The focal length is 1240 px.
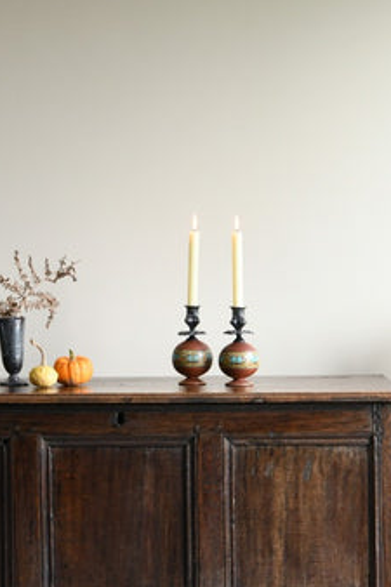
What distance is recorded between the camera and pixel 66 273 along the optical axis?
363cm

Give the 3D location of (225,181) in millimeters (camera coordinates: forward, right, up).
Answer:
(3916, 92, 352)

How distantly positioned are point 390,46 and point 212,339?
3.53ft

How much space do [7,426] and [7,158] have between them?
1025 millimetres

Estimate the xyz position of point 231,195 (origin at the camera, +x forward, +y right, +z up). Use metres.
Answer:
(3.92, 0.11, 0.31)

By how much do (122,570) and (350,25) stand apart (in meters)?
1.84

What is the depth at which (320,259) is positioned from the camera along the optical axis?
12.9 ft

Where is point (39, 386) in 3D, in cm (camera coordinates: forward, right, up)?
(339, -43, -25)

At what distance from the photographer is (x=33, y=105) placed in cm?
392

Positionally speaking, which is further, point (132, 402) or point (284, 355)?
point (284, 355)

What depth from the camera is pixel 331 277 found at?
3.92 meters

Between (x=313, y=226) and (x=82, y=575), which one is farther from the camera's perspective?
(x=313, y=226)

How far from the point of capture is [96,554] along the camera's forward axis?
3252 mm

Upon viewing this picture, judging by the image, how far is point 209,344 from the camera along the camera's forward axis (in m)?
3.89

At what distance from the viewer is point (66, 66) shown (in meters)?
3.92

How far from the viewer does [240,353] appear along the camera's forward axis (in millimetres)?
3405

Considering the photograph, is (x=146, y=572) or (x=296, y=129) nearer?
(x=146, y=572)

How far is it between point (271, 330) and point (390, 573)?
962mm

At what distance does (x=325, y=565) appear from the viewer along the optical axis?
10.6 ft

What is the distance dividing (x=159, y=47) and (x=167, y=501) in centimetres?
148

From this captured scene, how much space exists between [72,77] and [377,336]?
1.26m
